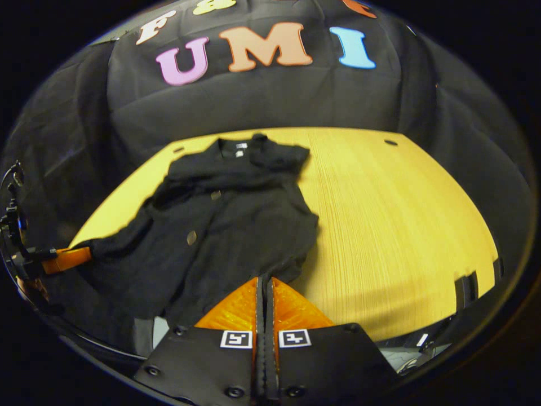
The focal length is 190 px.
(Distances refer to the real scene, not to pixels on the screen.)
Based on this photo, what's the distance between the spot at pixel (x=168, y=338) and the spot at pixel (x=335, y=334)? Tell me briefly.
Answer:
~78 millimeters
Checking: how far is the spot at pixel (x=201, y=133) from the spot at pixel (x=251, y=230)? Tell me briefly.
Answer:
Just about 786 millimeters.
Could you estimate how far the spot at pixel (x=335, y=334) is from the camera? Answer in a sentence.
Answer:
It's 60 millimeters away.
